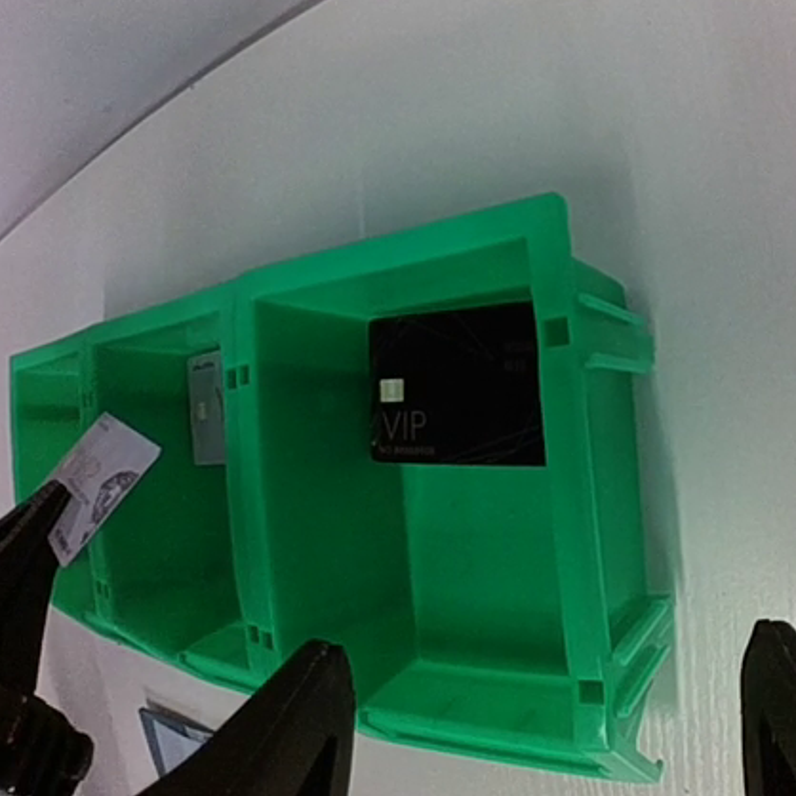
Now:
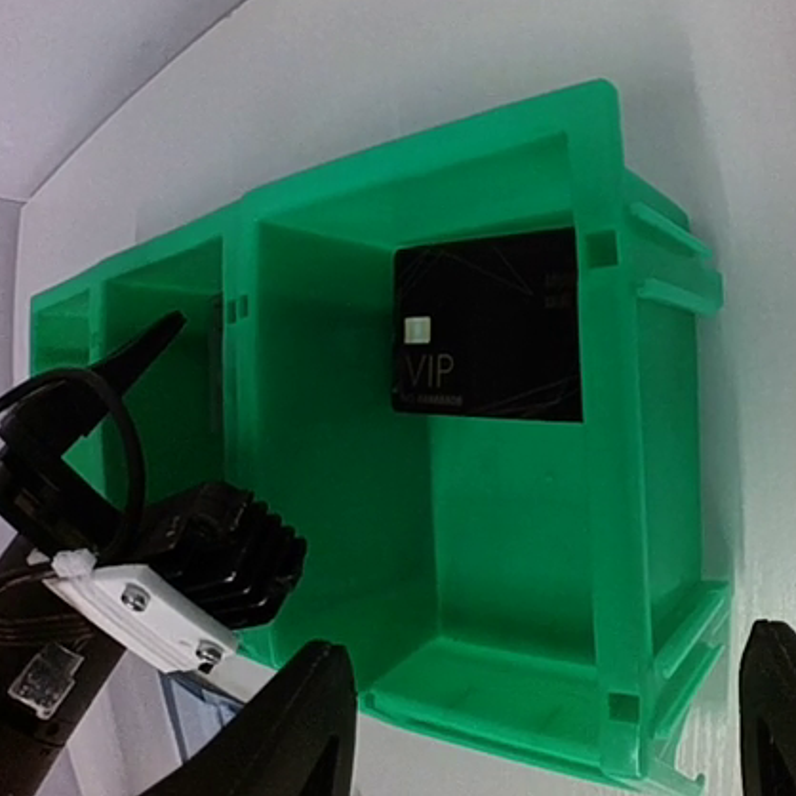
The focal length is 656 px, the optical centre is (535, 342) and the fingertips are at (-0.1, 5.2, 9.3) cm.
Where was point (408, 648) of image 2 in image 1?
[392, 671]
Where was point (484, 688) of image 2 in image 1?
[466, 698]
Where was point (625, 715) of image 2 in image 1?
[592, 697]
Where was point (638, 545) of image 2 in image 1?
[592, 561]
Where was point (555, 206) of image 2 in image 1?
[511, 283]
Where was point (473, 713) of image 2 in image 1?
[458, 719]
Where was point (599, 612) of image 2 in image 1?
[567, 616]
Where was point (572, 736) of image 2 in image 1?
[547, 731]
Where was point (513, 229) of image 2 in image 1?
[475, 303]
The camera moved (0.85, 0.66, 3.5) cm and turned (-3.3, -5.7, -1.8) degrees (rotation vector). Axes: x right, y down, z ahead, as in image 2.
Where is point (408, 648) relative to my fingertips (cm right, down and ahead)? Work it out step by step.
Same point in image 1: (392, 671)
Lens distortion: too large to triangulate
Depth ≈ 21.6 cm
Right of the camera ≈ -4.6 cm
Down from the camera ≈ 11.0 cm
Offset = (right, down, depth) − fingertips = (-4.6, 11.0, 21.6) − (-0.1, 5.2, 9.3) = (-4.5, 5.8, 12.3) cm
Is that point where the fingertips would close? no
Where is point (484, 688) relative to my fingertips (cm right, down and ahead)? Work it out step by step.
Same point in image 1: (466, 698)
Lens distortion: too large to triangulate
Depth ≈ 19.3 cm
Right of the camera ≈ -1.6 cm
Down from the camera ≈ 11.3 cm
Offset = (right, down, depth) − fingertips = (-1.6, 11.3, 19.3) − (-0.1, 5.2, 9.3) = (-1.5, 6.1, 10.0) cm
Is that point where the fingertips would close? no
